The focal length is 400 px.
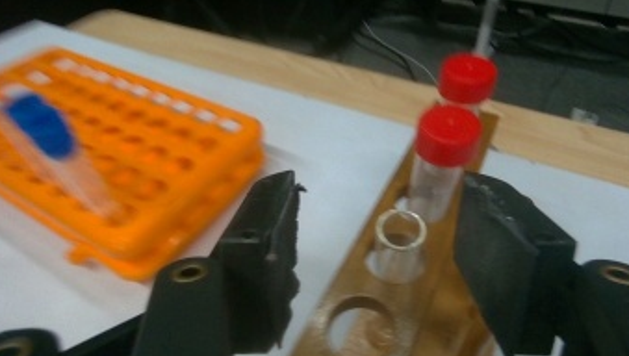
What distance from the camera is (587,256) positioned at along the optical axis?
0.236 metres

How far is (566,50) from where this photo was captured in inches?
63.14

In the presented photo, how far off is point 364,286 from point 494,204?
0.220 feet

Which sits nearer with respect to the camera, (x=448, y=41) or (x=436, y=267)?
(x=436, y=267)

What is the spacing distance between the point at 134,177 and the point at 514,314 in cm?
22.6

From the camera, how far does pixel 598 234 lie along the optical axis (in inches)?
9.70

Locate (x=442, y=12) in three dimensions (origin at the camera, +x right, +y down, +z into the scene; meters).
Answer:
(0.620, -0.803, 1.921)

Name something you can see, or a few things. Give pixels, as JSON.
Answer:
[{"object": "uncapped glass tube", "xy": [399, 241]}]

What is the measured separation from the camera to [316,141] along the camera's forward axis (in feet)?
1.086

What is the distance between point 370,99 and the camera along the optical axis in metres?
0.403

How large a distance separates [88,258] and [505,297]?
0.857 ft

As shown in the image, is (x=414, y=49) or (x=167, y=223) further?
(x=414, y=49)

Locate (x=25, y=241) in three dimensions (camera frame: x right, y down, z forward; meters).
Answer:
(-0.193, 0.043, 0.278)

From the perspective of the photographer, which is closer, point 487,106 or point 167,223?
point 167,223

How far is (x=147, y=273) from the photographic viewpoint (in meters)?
0.233

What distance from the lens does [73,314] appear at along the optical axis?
237 millimetres

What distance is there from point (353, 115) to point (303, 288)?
0.170 metres

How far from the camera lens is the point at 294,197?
9.7 centimetres
